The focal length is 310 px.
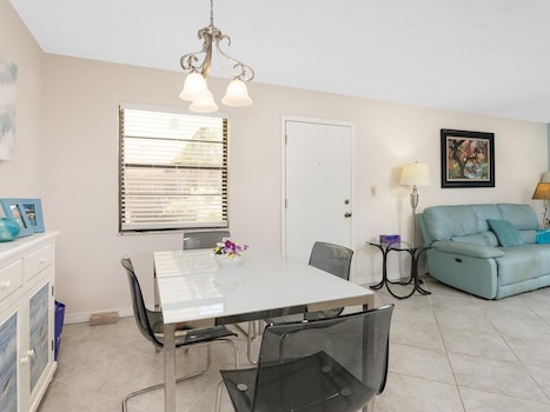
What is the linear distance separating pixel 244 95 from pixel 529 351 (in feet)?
9.21

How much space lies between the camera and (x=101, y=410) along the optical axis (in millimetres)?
1724

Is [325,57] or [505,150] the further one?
[505,150]

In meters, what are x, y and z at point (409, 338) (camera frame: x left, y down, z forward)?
(-1.10, 1.08, 2.62)

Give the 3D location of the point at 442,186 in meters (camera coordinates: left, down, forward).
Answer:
(-2.45, -0.30, 4.57)

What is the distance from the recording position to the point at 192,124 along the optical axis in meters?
3.12

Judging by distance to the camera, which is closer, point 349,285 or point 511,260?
point 349,285

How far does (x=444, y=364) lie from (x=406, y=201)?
249 centimetres

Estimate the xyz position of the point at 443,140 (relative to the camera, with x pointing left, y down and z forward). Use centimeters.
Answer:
(-246, -97, 451)

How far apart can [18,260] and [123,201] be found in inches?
62.1

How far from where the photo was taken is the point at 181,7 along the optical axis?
198cm

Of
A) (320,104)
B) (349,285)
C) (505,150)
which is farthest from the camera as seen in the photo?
(505,150)

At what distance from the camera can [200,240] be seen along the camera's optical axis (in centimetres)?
264

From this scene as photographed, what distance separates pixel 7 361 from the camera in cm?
128

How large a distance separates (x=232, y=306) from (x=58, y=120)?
2.56m

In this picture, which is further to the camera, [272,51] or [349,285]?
[272,51]

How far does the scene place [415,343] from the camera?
255 centimetres

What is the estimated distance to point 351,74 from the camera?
3.19 metres

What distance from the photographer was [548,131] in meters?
5.45

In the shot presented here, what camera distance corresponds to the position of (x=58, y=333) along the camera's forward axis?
2205 millimetres

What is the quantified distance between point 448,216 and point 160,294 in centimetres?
398

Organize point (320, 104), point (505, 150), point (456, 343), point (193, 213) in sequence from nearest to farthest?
1. point (456, 343)
2. point (193, 213)
3. point (320, 104)
4. point (505, 150)

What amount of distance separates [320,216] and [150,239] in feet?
6.48
